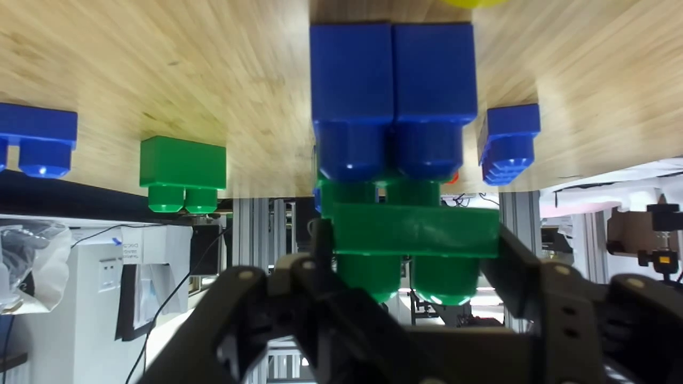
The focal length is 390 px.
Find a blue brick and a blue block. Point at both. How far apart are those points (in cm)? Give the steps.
Blue brick: pixel (352, 63), depth ≈ 14.4 cm
Blue block: pixel (39, 129), depth ≈ 23.0 cm
Offset in the image plane ≈ 18.1 cm
Depth offset = 23.0 − 14.4 = 8.6 cm
Total distance = √(offset in the image plane² + depth offset²) = √(18.1² + 8.6²) = 20.0 cm
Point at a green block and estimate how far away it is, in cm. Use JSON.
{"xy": [181, 163], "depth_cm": 31.2}
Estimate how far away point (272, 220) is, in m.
1.082
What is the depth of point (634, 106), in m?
0.255
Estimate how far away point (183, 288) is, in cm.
128.4
